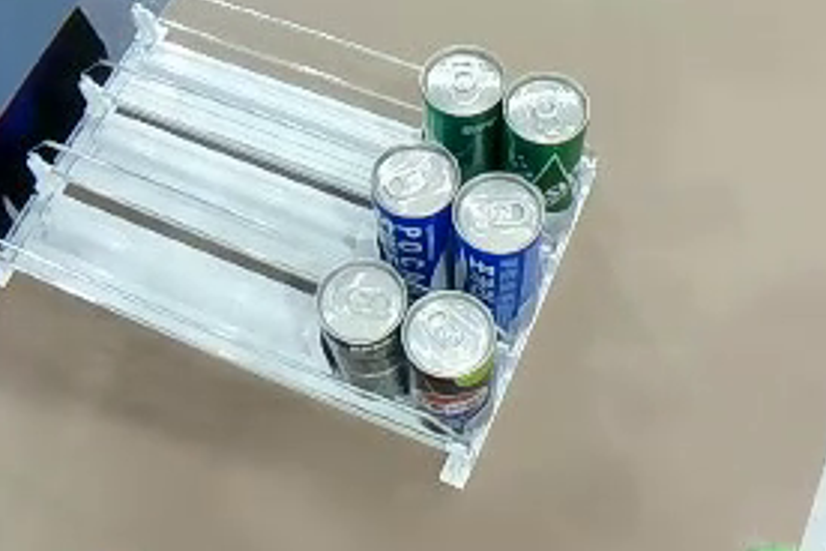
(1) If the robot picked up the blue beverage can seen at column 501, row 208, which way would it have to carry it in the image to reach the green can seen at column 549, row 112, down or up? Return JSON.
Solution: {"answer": "up"}
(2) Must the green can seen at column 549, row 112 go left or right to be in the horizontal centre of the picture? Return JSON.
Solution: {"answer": "left"}
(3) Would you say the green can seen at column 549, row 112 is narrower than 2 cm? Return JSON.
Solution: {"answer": false}
